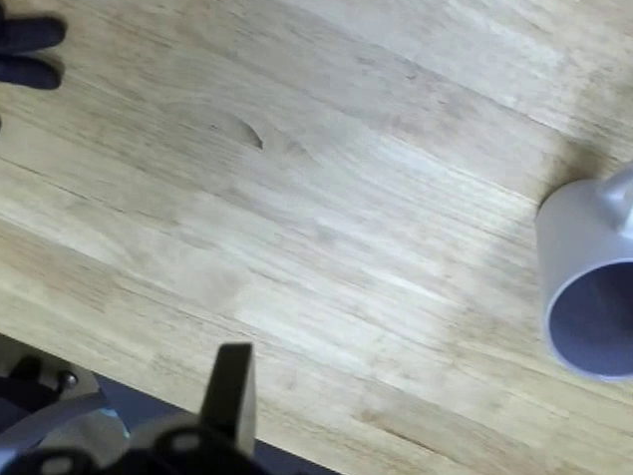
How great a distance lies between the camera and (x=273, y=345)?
2.054ft

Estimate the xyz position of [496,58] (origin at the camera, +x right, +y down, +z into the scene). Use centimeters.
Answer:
(11.7, -11.6, 48.4)

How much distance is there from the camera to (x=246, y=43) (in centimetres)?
50.5

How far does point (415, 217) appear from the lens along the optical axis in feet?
1.792

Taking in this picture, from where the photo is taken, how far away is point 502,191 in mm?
526

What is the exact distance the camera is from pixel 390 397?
0.633 m

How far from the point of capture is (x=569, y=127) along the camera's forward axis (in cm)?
49.8

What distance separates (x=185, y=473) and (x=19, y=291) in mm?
586

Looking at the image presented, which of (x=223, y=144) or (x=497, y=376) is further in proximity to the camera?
(x=497, y=376)

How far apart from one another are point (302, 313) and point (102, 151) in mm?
203

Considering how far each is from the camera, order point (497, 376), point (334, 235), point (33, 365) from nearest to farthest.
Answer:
point (334, 235), point (497, 376), point (33, 365)

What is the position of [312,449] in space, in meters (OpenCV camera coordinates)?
(-0.004, 0.200, 0.679)

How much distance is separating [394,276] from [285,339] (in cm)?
11.4

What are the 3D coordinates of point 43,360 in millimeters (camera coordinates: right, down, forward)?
(-612, 277, 1626)

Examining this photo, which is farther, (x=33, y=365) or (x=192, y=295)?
(x=33, y=365)

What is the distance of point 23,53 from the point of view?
0.530m

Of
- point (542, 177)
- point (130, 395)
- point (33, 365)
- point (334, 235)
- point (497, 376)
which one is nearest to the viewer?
point (542, 177)

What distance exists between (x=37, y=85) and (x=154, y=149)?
0.091 meters

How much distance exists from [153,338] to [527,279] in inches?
12.72

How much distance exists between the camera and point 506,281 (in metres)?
0.561

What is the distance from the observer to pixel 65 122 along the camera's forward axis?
554 millimetres

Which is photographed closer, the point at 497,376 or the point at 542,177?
the point at 542,177

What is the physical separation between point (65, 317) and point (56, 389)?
105.2cm
